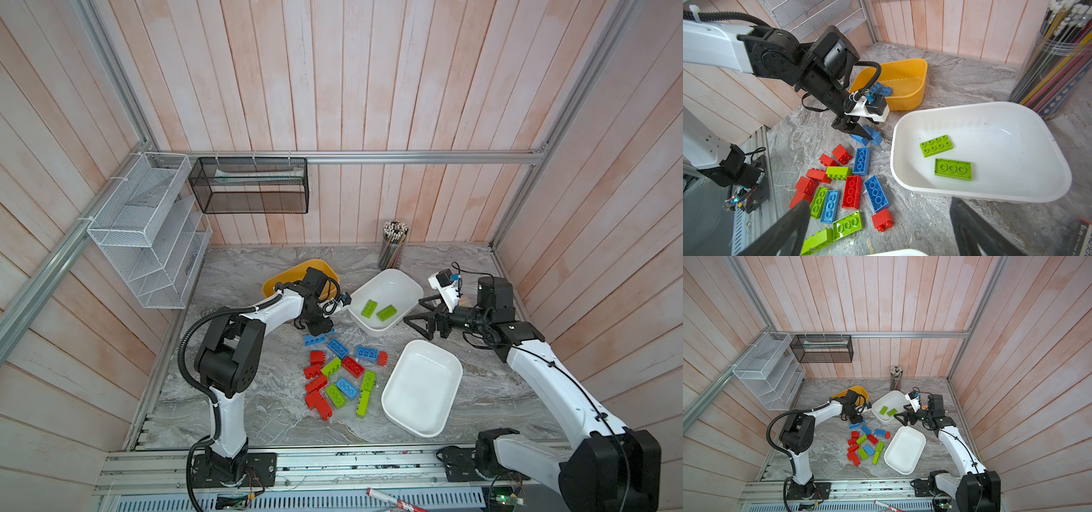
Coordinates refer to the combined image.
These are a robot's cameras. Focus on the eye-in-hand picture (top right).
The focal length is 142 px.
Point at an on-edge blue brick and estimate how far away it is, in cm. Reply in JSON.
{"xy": [875, 135], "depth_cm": 37.5}
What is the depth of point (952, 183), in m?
0.276
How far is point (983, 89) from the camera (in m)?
0.372
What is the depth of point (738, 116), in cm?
64.0
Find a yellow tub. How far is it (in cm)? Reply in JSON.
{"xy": [913, 99], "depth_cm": 37.9}
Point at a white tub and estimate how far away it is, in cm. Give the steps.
Position in the image: (1014, 106)
Edges: (979, 199), (984, 102)
Apparent size = √((984 - 979)² + (199 - 102)²) = 97 px
Real size ≈ 17.0 cm
Distance = focal length · real size / apparent size = 142 · 17.0 / 97 = 24.9 cm
